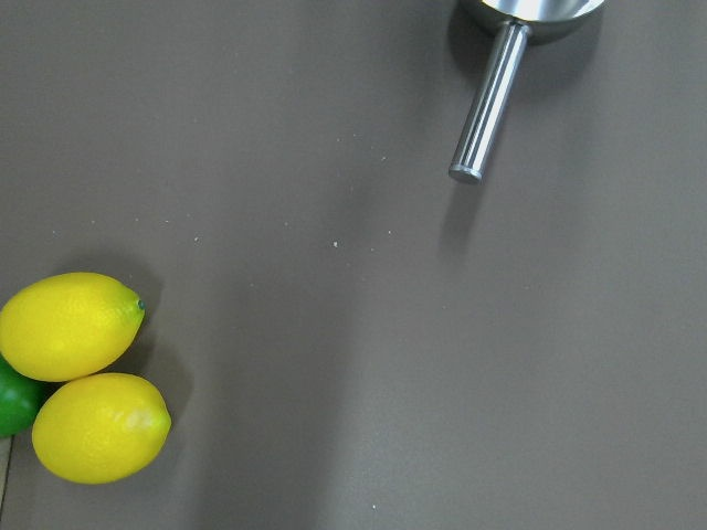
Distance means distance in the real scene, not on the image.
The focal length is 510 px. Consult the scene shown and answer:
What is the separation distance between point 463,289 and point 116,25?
1.007 ft

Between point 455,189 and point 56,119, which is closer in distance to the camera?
point 455,189

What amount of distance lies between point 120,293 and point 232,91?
155 millimetres

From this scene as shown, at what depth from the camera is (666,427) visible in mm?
320

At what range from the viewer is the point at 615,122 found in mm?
327

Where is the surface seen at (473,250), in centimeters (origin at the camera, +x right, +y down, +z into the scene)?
(7.8, -0.9, 33.5)

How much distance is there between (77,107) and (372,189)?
8.70 inches

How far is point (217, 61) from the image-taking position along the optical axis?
35.6cm

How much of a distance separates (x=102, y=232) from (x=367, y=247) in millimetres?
189

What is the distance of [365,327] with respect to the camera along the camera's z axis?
34.1 centimetres

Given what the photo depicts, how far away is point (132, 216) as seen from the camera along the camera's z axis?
14.17 inches

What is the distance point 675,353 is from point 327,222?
23.7 cm

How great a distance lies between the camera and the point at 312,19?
13.76 inches

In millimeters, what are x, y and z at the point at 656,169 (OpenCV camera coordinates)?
(192, -60, 324)

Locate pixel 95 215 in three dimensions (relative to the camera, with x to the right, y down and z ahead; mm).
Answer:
(-184, -34, 363)

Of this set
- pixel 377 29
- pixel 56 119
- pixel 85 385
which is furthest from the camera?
pixel 56 119

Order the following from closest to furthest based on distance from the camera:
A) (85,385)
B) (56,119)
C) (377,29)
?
(85,385)
(377,29)
(56,119)

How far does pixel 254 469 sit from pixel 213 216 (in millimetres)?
175

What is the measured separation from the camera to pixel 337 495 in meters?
0.34

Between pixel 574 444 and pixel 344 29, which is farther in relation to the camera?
pixel 344 29

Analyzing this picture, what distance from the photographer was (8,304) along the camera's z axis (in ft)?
1.03

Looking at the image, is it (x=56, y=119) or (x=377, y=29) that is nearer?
(x=377, y=29)

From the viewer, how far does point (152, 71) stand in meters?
0.36
